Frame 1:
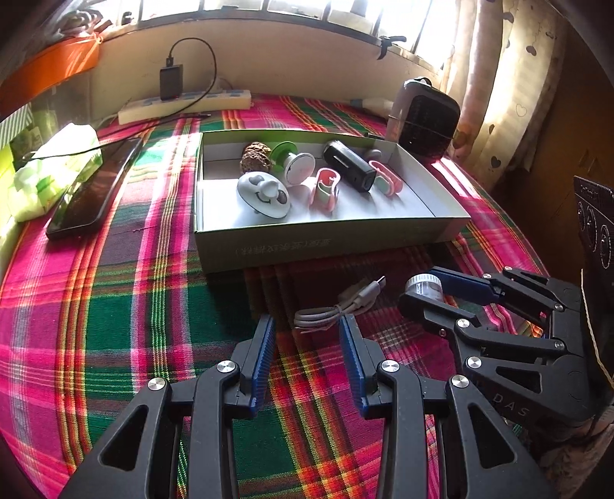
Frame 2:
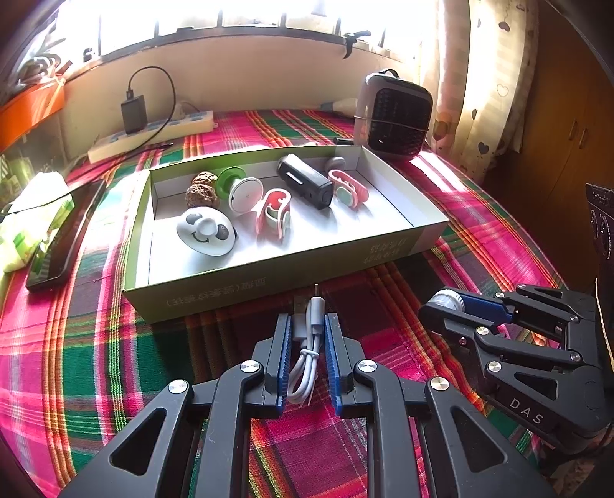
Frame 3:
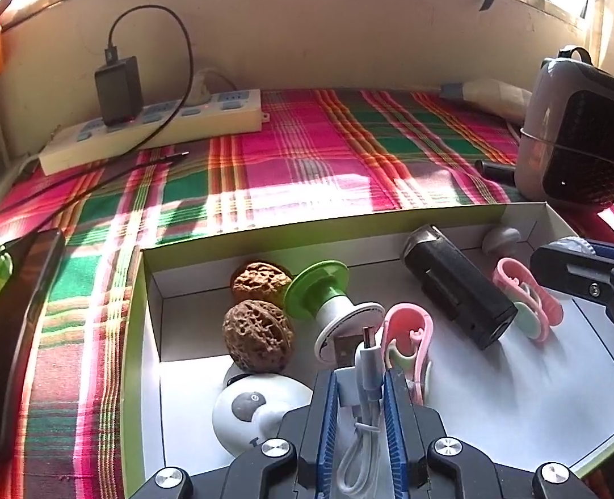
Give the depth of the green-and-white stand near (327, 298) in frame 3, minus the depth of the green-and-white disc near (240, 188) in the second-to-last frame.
-1.3 inches
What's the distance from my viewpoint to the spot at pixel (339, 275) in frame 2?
Approximately 6.4 inches
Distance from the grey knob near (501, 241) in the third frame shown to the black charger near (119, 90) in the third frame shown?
Approximately 14.4 inches
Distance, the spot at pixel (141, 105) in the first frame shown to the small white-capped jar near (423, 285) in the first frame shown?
Approximately 19.5 inches
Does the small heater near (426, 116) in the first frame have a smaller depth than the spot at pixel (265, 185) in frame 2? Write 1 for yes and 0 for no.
0
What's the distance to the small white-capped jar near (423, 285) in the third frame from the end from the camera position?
Approximately 5.5 inches
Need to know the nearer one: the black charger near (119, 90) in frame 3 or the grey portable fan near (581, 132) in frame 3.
The grey portable fan
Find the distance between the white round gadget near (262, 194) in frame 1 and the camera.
Approximately 6.5 inches
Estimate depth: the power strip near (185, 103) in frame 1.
Approximately 11.9 inches
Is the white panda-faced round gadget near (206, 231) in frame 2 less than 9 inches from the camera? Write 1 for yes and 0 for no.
1
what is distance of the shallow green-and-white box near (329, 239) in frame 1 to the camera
Approximately 5.9 inches
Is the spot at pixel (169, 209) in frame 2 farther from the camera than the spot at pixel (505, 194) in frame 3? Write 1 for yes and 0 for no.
0
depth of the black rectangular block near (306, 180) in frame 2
Approximately 8.1 inches
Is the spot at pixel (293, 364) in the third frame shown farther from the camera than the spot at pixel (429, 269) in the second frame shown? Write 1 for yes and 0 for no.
0
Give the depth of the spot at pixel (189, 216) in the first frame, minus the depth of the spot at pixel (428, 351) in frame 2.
1.2 inches
